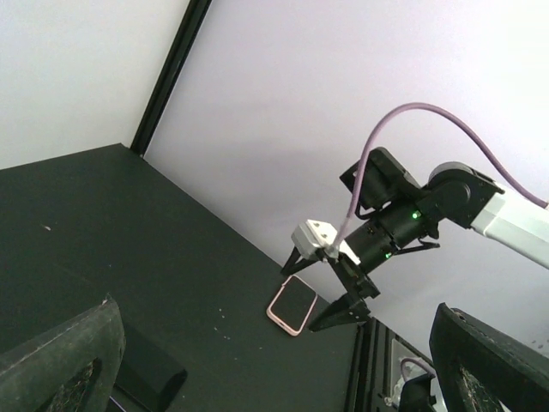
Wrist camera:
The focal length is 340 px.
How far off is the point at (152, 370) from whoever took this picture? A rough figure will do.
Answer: 18 in
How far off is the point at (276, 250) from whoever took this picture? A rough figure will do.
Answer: 33 in
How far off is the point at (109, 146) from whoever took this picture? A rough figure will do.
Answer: 30 in
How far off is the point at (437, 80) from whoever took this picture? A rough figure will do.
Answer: 24 in
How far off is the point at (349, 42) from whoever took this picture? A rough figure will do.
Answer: 25 in
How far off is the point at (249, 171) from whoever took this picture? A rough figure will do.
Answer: 31 in
